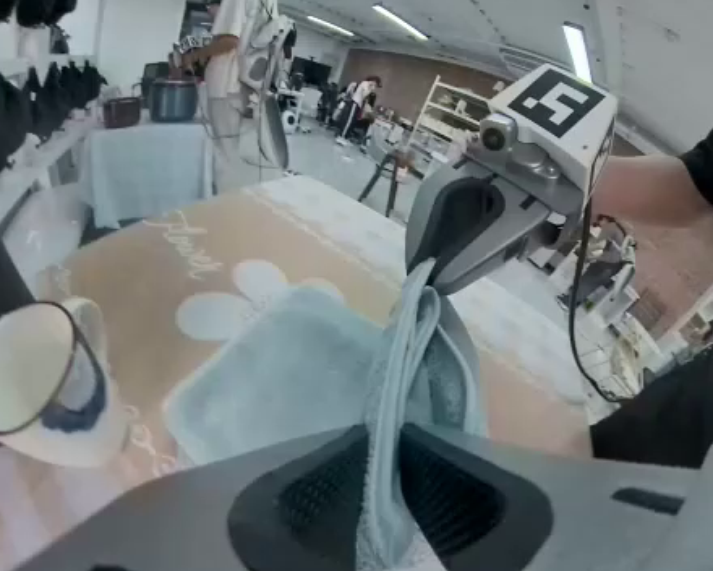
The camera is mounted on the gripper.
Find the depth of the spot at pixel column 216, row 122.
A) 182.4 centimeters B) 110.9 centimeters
B
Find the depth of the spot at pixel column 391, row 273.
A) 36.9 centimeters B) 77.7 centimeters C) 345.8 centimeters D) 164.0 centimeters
A
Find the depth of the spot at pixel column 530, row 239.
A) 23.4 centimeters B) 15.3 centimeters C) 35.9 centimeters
B
